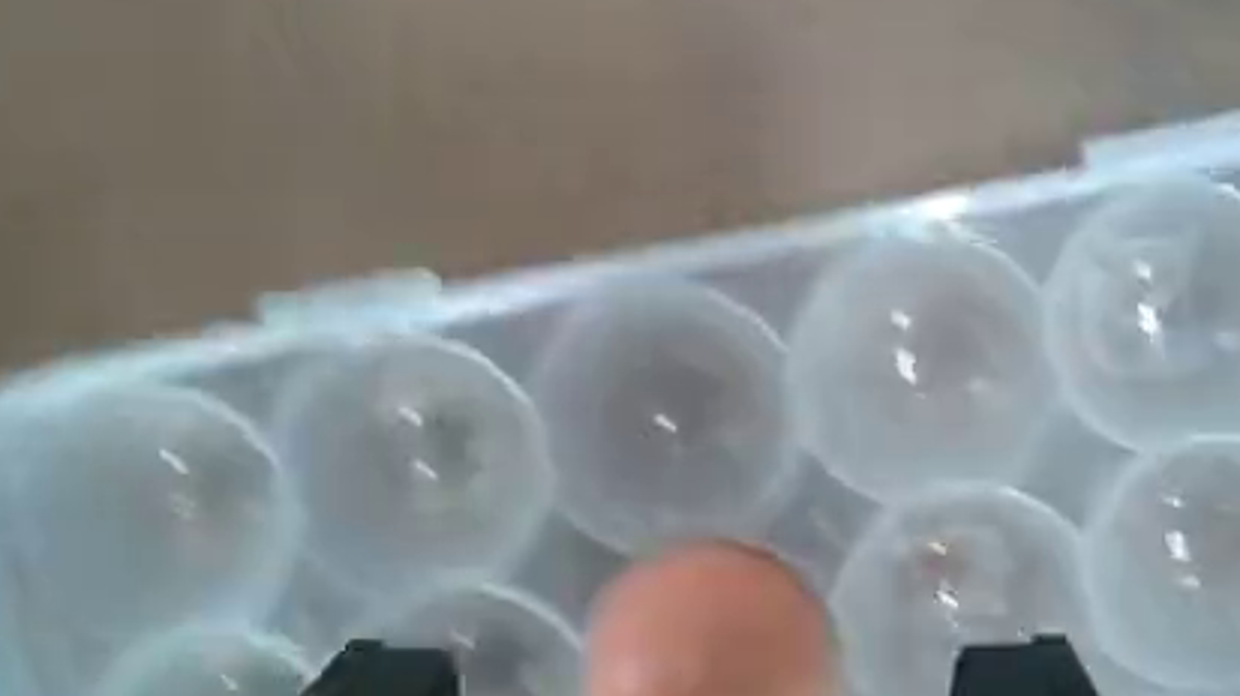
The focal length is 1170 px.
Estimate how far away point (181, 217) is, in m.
0.23
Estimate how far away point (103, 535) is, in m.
0.22
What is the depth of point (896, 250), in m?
0.21
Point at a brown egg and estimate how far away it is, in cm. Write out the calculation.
Pixel: (707, 649)
Edge pixels: (586, 684), (833, 653)
Apparent size = √((833 − 586)² + (684 − 653)²) = 249 px
Real size ≈ 4.5 cm
Depth = focal length × real size / apparent size = 1170 × 4.5 / 249 = 21.1 cm
